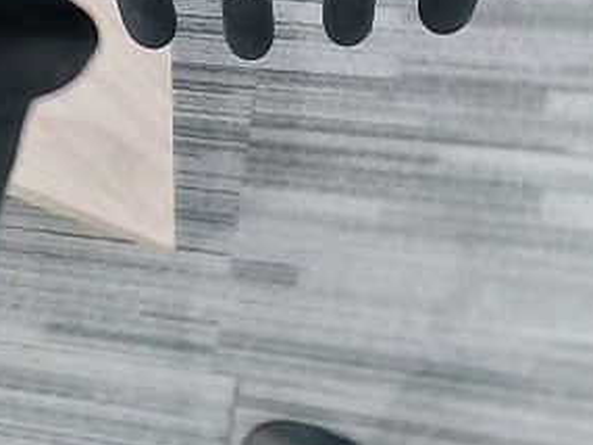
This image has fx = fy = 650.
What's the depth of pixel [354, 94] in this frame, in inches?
26.3

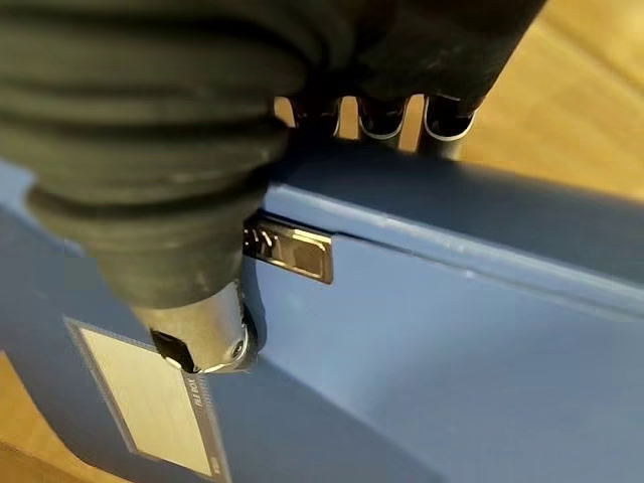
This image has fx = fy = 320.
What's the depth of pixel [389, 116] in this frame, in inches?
4.3

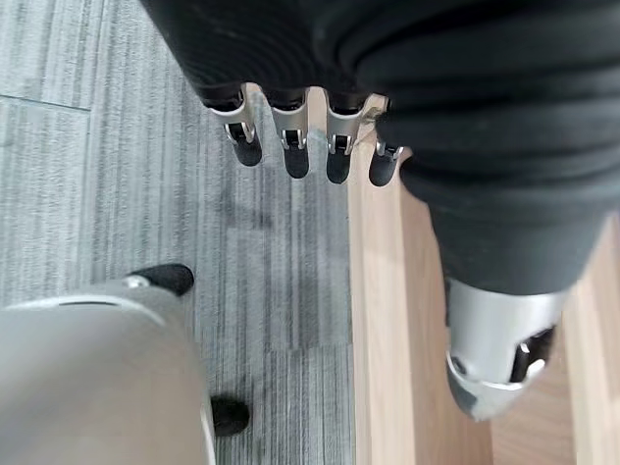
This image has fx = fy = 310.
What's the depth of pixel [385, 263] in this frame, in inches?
26.8

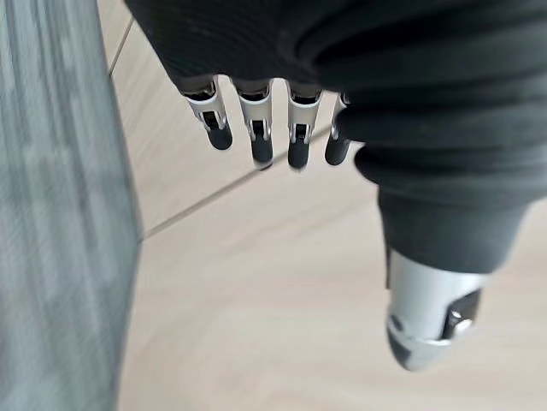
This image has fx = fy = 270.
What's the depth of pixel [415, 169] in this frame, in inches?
2.1

